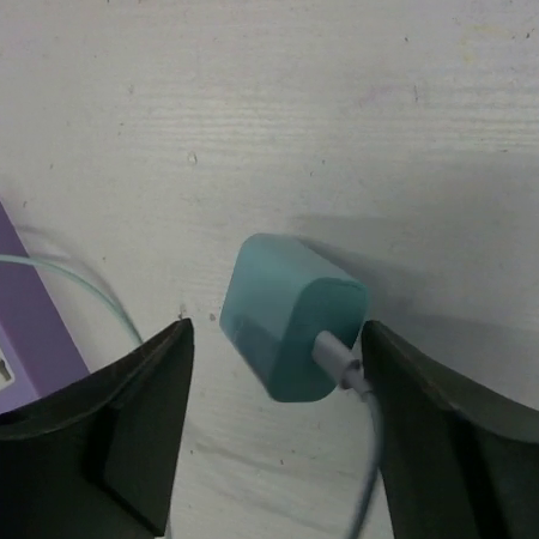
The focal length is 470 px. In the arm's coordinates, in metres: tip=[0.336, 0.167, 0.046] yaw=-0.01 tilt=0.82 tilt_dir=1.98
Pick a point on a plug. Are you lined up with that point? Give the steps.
Plug: pixel (289, 295)
Spot straight below the gripper: (277, 332)
Offset right in the image ~ 0.009 m
Offset up in the image ~ 0.015 m
Image right, in the arm's axes = (cos(yaw), sin(yaw)) = (cos(-0.01), sin(-0.01)) = (1.000, -0.010)
Image up, in the arm's axes = (-sin(yaw), cos(yaw)) = (0.010, 1.000)
Move = offset right * image right + offset up * image up = 0.009 * (1.000, -0.010) + 0.015 * (0.010, 1.000) = (0.009, 0.015) m
Goal = tip + move = (0.336, 0.167) + (0.009, 0.015) = (0.345, 0.182) m
Distance to move = sqrt(0.009**2 + 0.015**2) = 0.017 m
Lined up (within 0.02 m)? 0.017 < 0.02, so yes
